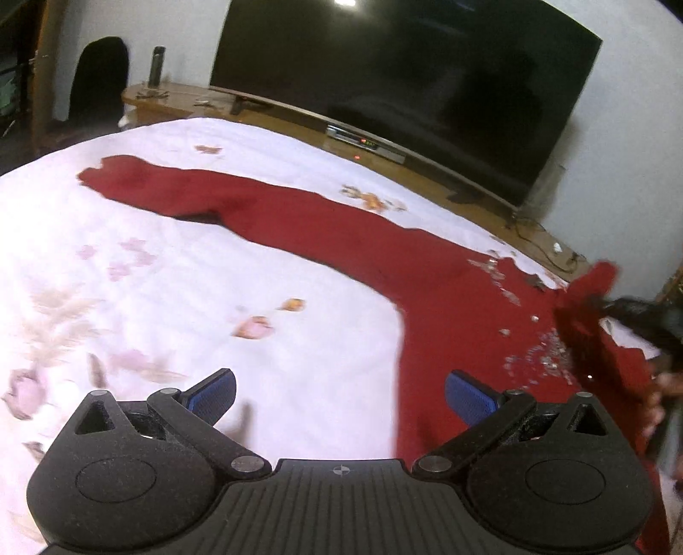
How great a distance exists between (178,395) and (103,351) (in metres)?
0.103

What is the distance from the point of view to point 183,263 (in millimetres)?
226

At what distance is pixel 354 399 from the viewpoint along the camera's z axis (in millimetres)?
195

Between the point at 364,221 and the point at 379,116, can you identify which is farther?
the point at 379,116

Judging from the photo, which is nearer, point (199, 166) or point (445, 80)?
point (199, 166)

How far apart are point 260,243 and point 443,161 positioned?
2.637ft

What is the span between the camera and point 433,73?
0.733 m

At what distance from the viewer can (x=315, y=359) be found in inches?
8.21

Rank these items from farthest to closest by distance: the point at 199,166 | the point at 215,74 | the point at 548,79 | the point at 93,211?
the point at 215,74 > the point at 548,79 > the point at 199,166 > the point at 93,211

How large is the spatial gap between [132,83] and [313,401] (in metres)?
2.002

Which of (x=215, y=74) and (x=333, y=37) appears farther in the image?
(x=215, y=74)

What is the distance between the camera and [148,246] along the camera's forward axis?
8.80 inches

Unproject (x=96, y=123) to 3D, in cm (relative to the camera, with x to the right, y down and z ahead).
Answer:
(-142.9, -98.4, 123.1)

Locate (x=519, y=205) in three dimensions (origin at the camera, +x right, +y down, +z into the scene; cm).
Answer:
(56.0, -27.7, 87.4)

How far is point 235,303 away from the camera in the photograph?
21.9 cm

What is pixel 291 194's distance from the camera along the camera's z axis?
13.60 inches

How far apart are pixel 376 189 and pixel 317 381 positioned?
14.14 inches

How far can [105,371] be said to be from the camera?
0.140 metres

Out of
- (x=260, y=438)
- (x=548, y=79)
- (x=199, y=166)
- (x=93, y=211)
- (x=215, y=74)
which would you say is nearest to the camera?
(x=260, y=438)

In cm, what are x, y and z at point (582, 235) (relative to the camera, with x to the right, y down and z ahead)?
(101.0, -24.4, 104.8)

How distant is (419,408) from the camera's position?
19.7 cm

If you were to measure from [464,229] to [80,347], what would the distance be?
0.523 meters

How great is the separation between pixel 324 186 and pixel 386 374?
0.937 ft
